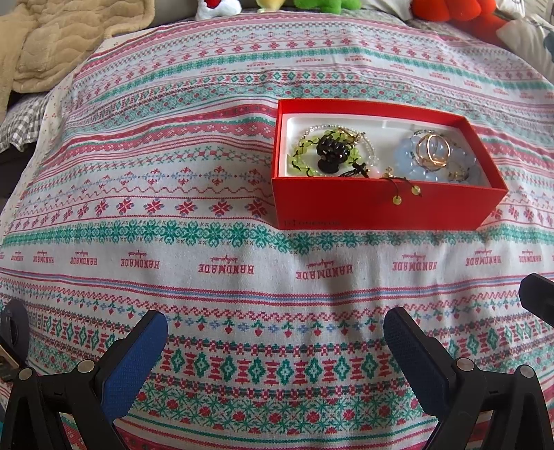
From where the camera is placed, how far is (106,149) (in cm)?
24.6

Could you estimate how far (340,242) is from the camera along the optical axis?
182mm

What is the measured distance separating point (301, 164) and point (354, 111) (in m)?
0.08

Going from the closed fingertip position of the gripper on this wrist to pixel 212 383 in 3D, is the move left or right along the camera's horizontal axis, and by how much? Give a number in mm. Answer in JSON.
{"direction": "left", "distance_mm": 41}

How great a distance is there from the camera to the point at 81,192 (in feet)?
0.69

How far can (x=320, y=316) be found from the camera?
16.2 centimetres

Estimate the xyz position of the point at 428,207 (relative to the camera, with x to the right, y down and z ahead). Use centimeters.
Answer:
(10.7, -1.8, 15.7)

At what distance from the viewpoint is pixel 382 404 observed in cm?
12.1

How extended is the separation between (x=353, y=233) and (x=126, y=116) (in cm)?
32.9

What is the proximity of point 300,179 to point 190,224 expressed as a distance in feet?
0.30

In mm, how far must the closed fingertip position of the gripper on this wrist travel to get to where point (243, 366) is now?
56

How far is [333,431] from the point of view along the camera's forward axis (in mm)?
115

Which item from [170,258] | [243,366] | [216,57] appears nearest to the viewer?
[243,366]

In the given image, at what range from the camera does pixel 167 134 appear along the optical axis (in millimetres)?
242

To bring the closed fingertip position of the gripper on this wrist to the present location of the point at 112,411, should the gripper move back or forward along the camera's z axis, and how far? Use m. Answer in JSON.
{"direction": "back", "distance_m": 0.079}

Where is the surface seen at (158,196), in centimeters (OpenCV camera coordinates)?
(-10.3, -3.1, 20.1)

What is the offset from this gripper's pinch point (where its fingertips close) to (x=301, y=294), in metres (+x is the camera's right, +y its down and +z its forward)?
(0.017, 0.007, 0.040)

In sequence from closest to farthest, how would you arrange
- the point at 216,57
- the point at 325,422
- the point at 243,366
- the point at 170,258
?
1. the point at 325,422
2. the point at 243,366
3. the point at 170,258
4. the point at 216,57

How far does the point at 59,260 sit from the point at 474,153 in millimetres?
411

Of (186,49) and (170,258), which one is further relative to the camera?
(186,49)

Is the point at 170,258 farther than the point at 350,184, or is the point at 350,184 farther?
the point at 170,258

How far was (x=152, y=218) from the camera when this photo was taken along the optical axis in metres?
0.19

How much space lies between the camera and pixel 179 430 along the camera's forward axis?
0.12 m

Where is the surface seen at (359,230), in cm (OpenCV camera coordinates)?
(6.3, -0.1, 18.7)

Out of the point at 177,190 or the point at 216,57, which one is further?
the point at 216,57

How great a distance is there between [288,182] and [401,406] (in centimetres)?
15.8

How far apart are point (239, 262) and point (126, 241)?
98mm
